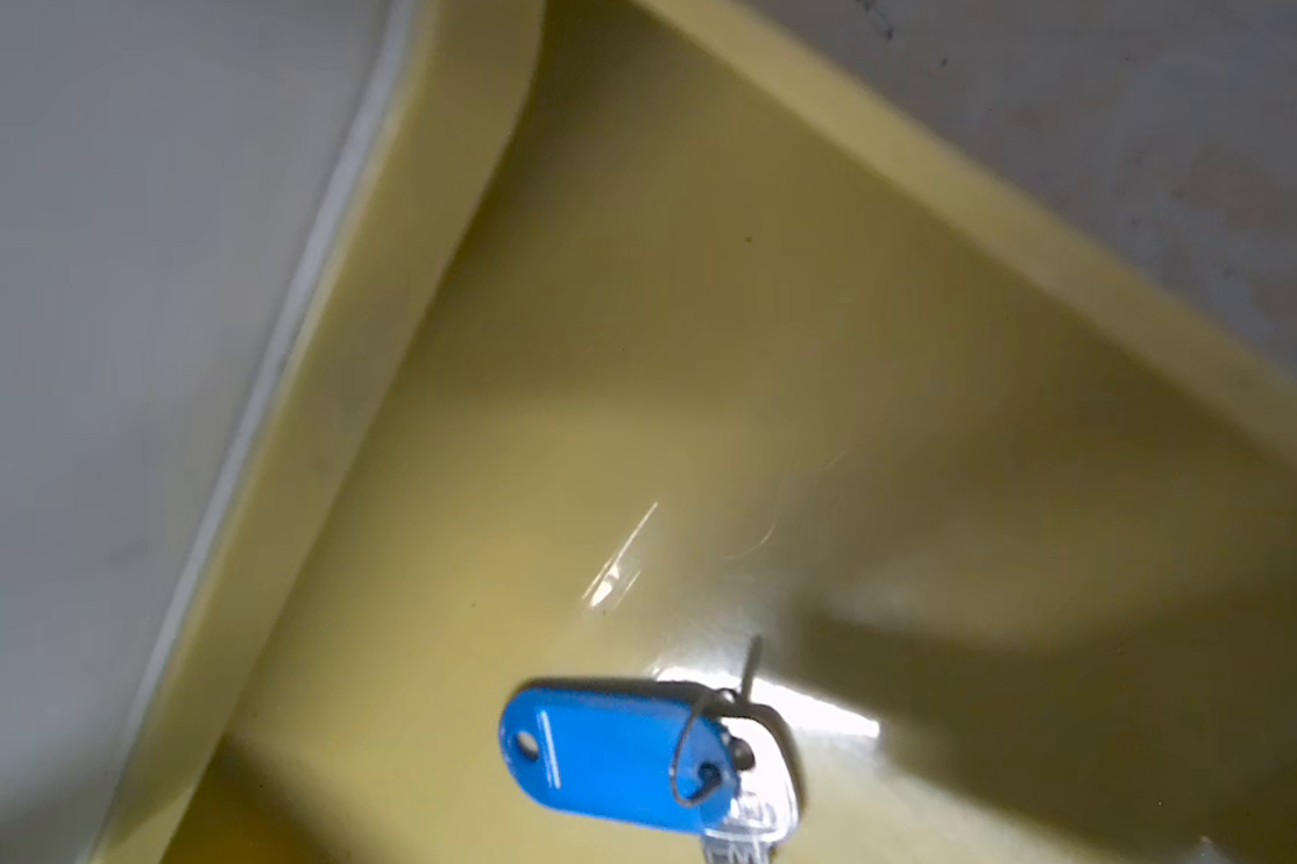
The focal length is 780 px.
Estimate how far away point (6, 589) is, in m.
0.053
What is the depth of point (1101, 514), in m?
0.100
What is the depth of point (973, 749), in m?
0.114
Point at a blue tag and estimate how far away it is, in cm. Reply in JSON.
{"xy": [589, 736], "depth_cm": 13.7}
